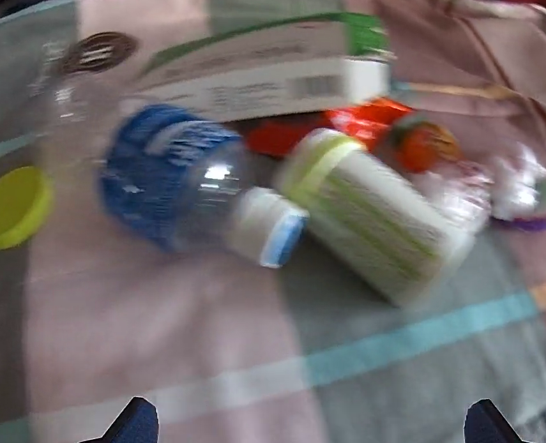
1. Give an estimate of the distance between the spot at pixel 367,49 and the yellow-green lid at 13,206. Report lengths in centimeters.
22.4 centimeters
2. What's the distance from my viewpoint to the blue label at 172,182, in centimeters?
15.4 centimeters
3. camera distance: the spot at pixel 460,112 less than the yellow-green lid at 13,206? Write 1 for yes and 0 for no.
0
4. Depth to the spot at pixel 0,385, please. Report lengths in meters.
0.147 meters
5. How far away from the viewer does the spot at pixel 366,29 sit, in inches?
8.8 inches
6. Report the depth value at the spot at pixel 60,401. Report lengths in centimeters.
14.6 centimeters
